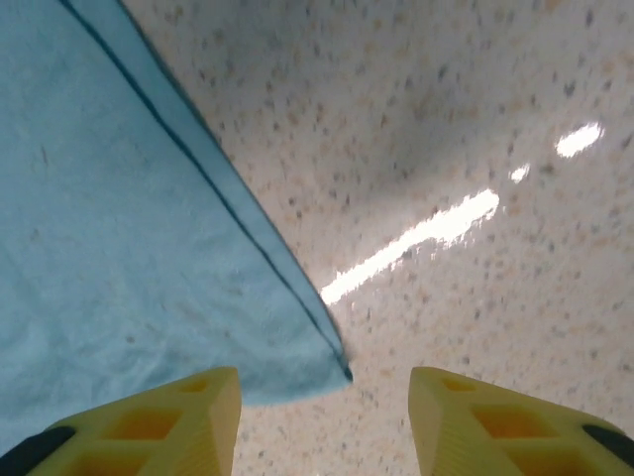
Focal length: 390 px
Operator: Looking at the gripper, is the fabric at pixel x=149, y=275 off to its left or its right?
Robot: left
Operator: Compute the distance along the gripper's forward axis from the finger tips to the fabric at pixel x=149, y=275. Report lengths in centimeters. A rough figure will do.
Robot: ~7 centimeters
